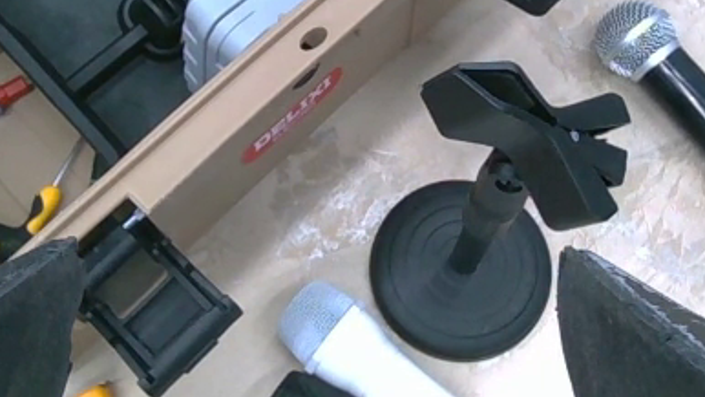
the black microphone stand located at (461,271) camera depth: 46.4 cm
